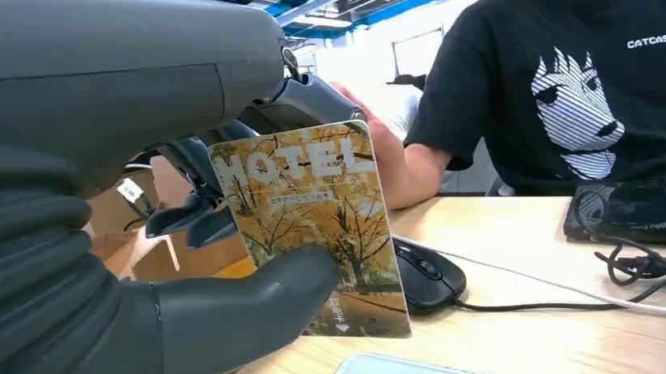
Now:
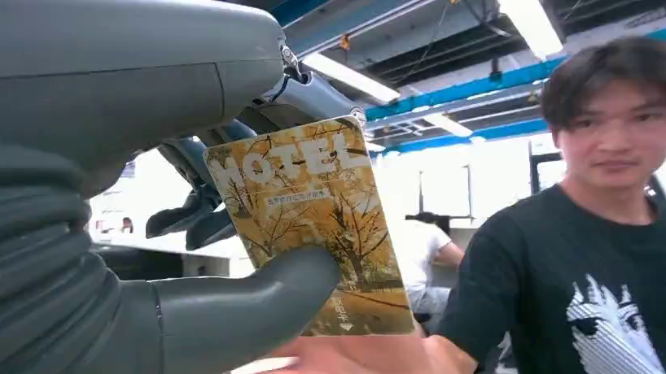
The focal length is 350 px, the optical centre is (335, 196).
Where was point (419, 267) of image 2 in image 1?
[402, 130]
